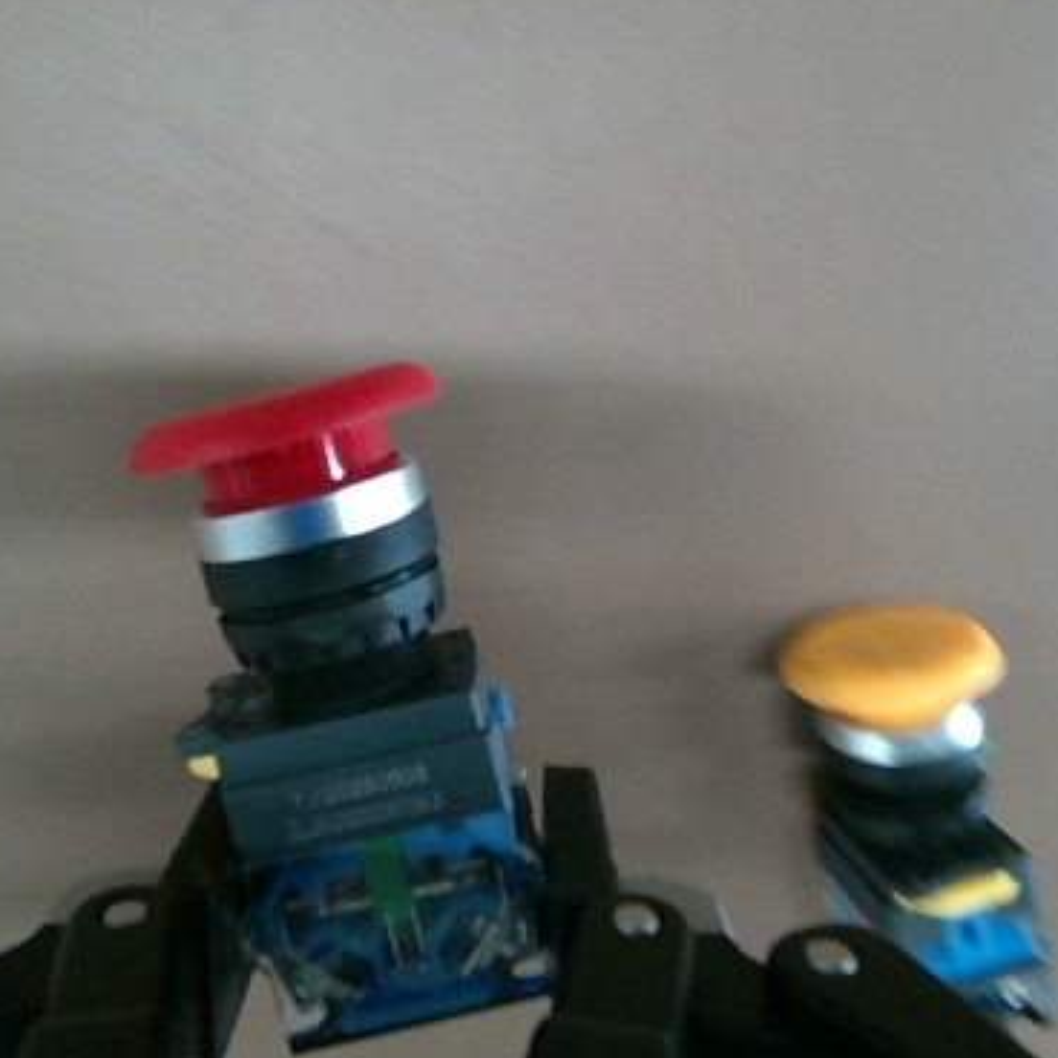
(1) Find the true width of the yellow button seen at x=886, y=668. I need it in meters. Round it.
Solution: 0.04 meters
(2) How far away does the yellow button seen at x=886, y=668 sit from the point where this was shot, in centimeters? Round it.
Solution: 20 centimeters
